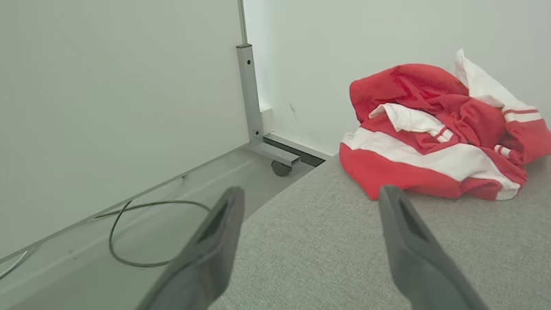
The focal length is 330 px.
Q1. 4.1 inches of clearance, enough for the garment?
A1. no

